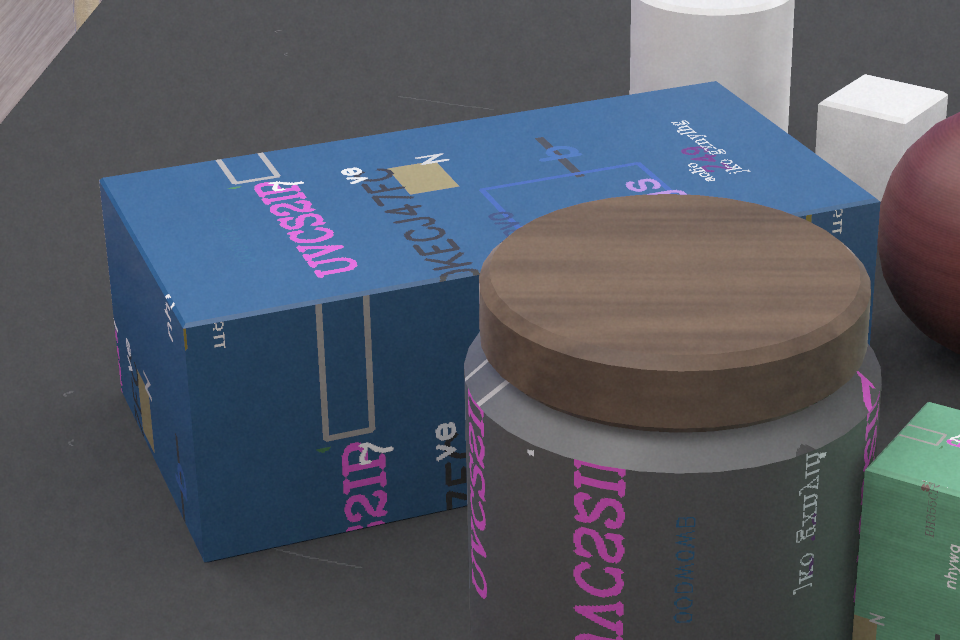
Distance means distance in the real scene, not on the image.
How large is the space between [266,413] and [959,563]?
0.522ft

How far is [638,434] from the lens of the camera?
36.7cm

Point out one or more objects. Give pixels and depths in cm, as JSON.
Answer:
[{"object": "jar", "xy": [668, 425], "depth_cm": 36.4}]

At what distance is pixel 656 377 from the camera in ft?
1.181

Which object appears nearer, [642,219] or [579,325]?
[579,325]

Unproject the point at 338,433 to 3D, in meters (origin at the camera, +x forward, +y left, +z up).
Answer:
(0.475, 0.031, -0.025)

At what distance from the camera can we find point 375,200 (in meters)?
0.506

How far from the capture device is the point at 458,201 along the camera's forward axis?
1.655 ft

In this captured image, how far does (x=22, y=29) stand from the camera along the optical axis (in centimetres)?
294.8

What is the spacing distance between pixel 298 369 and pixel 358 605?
0.052 m

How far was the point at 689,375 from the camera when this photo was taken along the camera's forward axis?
1.179 feet

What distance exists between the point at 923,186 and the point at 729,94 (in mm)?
62

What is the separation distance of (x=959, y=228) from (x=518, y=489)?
183 millimetres

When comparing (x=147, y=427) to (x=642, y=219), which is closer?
(x=642, y=219)

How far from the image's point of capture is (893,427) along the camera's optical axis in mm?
526

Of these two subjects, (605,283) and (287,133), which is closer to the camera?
(605,283)

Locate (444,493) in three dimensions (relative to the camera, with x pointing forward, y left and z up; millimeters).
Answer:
(493, 8, -40)

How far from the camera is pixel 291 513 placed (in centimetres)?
48.0
